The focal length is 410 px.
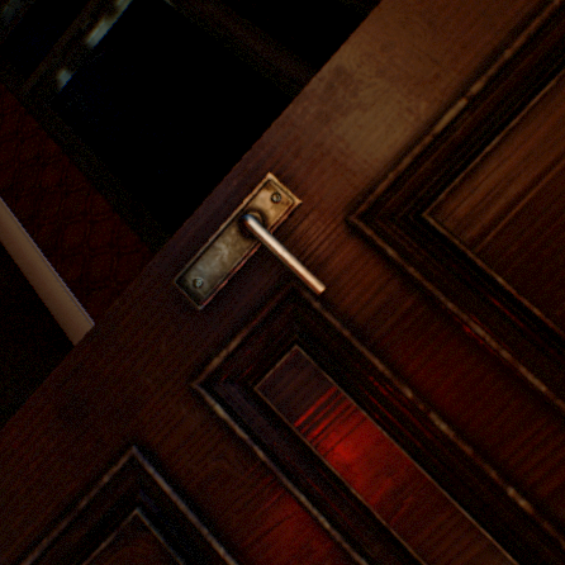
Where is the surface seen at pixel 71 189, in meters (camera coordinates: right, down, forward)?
(-1.19, -0.52, 2.27)

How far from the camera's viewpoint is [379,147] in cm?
63

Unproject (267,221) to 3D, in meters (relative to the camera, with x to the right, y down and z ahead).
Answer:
(-0.02, -0.10, 0.64)

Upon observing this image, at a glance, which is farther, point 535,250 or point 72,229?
point 72,229

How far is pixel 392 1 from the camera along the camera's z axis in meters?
0.64

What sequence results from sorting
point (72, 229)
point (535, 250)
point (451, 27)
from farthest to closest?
point (72, 229)
point (451, 27)
point (535, 250)

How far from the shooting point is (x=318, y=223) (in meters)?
0.64

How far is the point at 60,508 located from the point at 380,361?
0.61 metres

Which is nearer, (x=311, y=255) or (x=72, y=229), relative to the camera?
(x=311, y=255)

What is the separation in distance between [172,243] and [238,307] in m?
0.16

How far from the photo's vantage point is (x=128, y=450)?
66 centimetres

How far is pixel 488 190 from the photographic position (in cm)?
59

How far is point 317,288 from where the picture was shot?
0.57 metres

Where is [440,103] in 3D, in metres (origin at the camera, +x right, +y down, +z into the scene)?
(0.23, -0.27, 0.62)

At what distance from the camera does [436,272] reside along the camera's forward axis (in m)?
0.61

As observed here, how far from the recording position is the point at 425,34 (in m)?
0.63

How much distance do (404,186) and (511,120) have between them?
169 millimetres

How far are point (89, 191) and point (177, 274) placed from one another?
186cm

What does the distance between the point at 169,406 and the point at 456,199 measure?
553 mm

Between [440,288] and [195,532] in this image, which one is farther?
[195,532]

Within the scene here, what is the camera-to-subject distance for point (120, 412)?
678mm

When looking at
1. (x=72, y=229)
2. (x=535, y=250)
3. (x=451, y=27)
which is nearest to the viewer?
(x=535, y=250)

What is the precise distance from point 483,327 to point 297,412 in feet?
0.99
